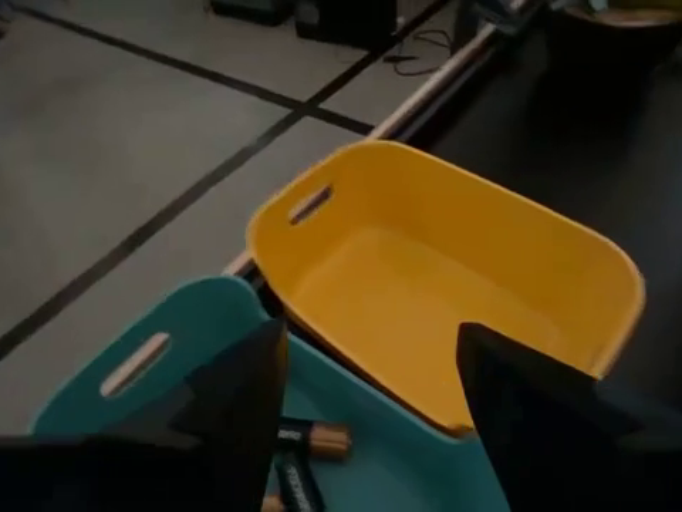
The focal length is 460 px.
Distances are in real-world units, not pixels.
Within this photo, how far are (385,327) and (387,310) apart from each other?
0.011 metres

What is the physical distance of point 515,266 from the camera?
236 mm

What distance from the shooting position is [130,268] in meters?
1.406

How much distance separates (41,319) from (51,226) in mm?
405

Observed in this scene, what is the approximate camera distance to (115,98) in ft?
6.870

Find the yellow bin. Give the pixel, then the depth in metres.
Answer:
(441, 285), 0.257 metres

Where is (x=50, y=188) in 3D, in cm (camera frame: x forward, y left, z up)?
(169.1, 109.4, 25.4)

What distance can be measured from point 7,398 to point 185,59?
1788 mm

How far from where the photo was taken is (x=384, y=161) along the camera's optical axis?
0.846ft

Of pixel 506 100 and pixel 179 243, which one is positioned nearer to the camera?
pixel 506 100

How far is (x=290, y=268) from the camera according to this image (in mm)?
249

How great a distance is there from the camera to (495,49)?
398 mm

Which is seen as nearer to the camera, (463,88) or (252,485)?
(252,485)

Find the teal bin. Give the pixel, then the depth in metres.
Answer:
(141, 384), 0.194 metres

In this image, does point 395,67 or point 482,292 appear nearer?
point 482,292

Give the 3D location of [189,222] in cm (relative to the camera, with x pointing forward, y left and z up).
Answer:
(152.0, 50.5, 11.1)

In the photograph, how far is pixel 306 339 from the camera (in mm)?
213

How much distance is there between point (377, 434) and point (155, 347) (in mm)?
102

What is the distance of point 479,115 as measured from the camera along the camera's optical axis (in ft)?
1.204
